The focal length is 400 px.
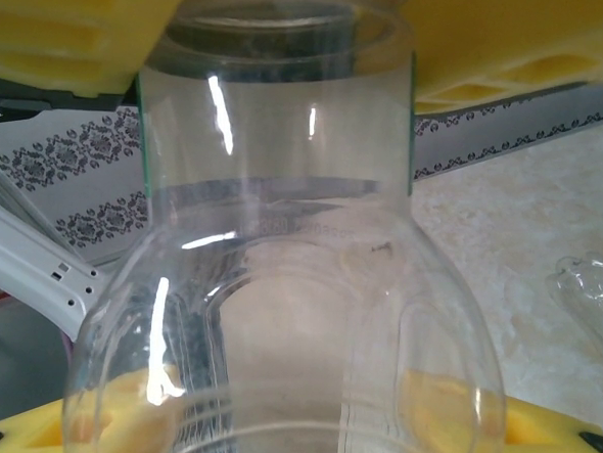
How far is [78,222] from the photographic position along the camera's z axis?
27.08 inches

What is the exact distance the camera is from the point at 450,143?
0.691 meters

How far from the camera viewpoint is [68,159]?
61.7 centimetres

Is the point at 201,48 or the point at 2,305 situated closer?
the point at 201,48

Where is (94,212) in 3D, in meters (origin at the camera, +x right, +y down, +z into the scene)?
(-0.356, -0.025, 0.680)

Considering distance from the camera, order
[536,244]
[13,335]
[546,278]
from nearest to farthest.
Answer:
[546,278], [536,244], [13,335]

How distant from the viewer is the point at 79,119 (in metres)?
0.583

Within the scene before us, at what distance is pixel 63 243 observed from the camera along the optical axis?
0.708m

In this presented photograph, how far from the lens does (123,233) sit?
713 millimetres

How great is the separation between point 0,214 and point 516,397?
49.1 cm

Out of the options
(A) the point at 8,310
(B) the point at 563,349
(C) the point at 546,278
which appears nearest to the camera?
(B) the point at 563,349

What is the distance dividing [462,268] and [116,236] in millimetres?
577

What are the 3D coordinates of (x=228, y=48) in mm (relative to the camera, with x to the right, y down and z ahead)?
(-11, -27, 61)

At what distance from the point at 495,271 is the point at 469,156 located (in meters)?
0.299

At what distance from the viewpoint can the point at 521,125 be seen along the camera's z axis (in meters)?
0.685

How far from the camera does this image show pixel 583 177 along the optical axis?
0.545 meters

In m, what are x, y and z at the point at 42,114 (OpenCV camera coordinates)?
(-0.376, -0.163, 0.573)

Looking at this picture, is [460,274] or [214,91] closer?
[214,91]

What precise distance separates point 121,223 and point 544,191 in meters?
0.665

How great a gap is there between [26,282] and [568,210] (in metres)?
0.607

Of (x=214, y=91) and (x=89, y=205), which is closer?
(x=214, y=91)

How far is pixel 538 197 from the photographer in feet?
1.776

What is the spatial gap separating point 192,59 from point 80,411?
0.208 feet
